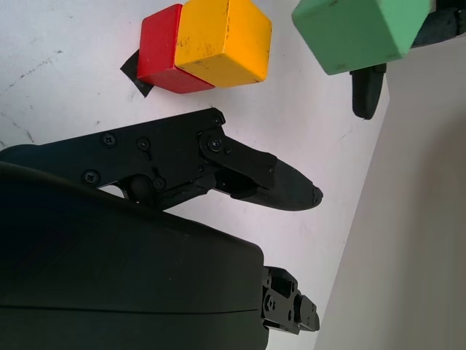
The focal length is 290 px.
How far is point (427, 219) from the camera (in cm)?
87.3
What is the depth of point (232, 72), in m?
0.197
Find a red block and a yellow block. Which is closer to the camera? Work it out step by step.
Red block: at (157, 71), depth: about 21.4 cm
Yellow block: at (223, 34), depth: about 17.4 cm
Compare the depths: 17.4 < 21.4
Closer: yellow block
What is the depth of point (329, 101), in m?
0.545
